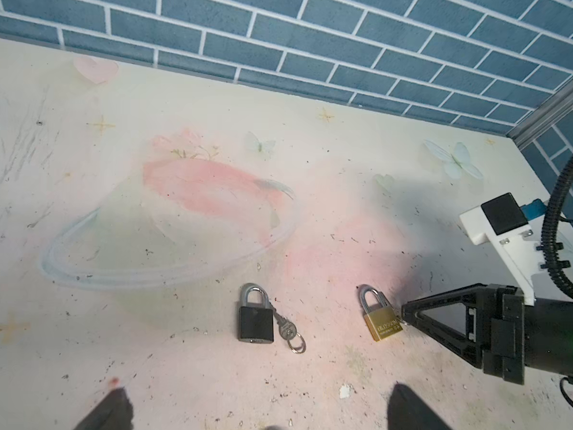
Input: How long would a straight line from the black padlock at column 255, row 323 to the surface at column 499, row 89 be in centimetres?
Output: 64.3 centimetres.
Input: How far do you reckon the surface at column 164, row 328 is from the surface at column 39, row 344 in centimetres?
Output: 9.4 centimetres.
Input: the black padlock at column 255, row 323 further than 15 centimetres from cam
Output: Yes.
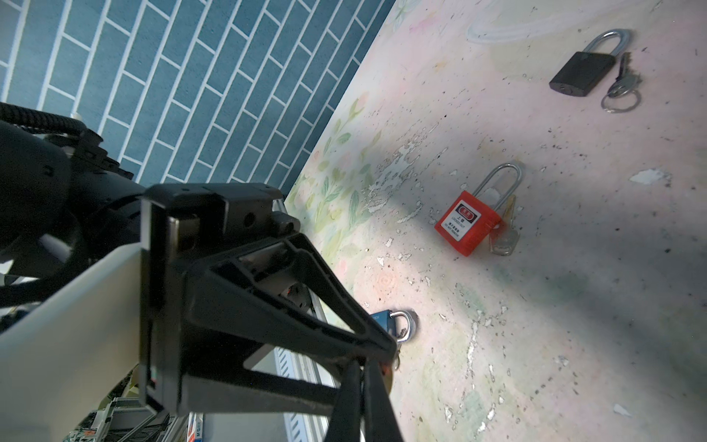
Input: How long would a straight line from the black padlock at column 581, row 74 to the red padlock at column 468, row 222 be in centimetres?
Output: 14.3 centimetres.
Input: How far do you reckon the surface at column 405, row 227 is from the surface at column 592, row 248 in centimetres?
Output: 17.3 centimetres.
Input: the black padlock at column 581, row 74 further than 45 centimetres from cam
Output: No.
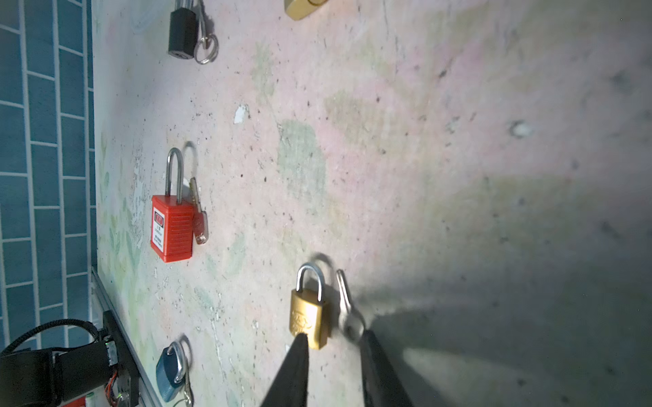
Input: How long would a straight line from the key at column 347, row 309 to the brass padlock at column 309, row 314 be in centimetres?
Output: 1.8 centimetres.
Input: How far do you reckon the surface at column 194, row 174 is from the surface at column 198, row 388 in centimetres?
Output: 17.9 centimetres.
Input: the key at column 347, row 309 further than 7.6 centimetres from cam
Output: Yes.
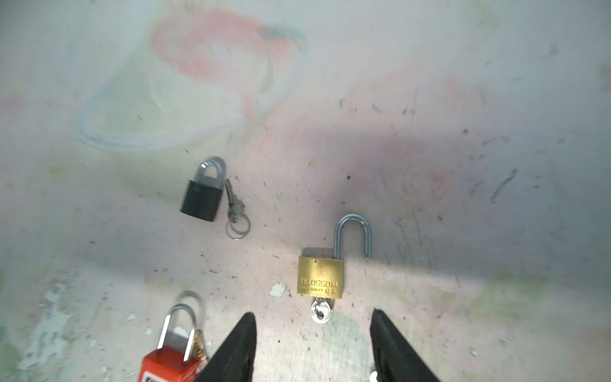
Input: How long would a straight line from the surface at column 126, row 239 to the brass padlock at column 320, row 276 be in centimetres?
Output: 20.0 centimetres.
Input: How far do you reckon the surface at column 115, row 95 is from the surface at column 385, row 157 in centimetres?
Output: 30.1 centimetres.
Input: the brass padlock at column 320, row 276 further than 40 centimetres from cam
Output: No.
